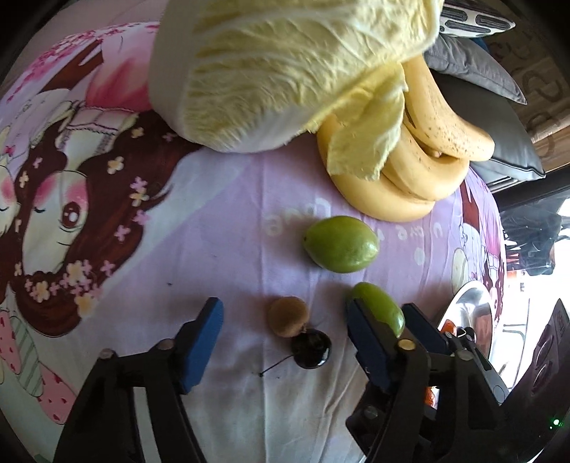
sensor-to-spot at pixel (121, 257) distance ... 11 centimeters
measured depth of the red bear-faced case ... not in the image
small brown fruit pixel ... (288, 316)
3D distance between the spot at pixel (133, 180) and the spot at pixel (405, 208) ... 21 centimeters
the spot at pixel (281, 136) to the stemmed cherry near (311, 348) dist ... 12 centimeters
